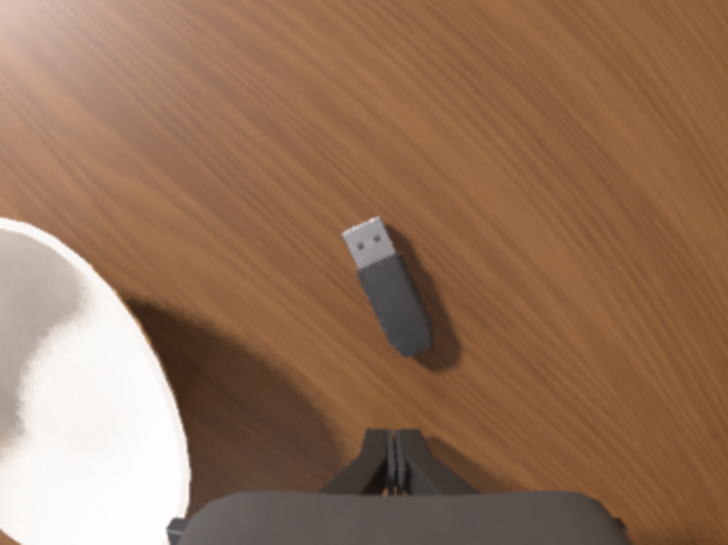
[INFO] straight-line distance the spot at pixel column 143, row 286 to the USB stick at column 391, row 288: 0.083 m
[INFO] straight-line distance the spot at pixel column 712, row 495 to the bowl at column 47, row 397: 0.302 m
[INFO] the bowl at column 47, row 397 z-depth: 0.144 m
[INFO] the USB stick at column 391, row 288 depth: 0.132 m
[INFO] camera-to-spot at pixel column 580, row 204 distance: 0.135 m
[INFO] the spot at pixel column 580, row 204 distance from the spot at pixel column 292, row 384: 0.112 m
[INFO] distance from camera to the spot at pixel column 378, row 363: 0.144 m
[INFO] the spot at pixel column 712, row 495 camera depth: 0.154 m
